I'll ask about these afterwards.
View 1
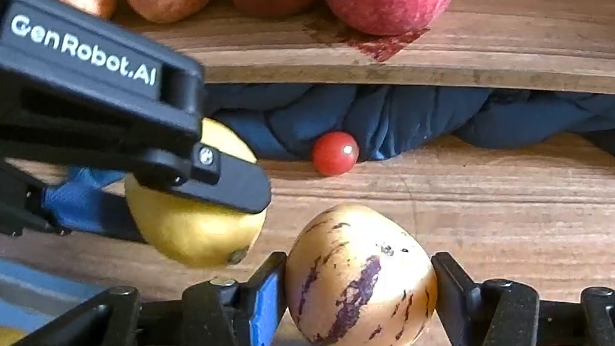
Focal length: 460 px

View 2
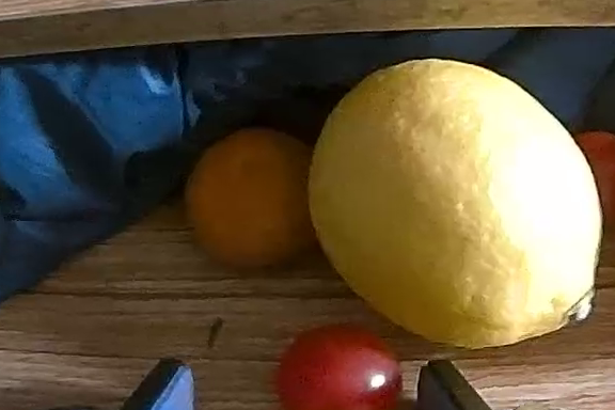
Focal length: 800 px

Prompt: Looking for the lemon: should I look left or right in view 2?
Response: right

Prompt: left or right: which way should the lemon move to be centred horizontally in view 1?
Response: right

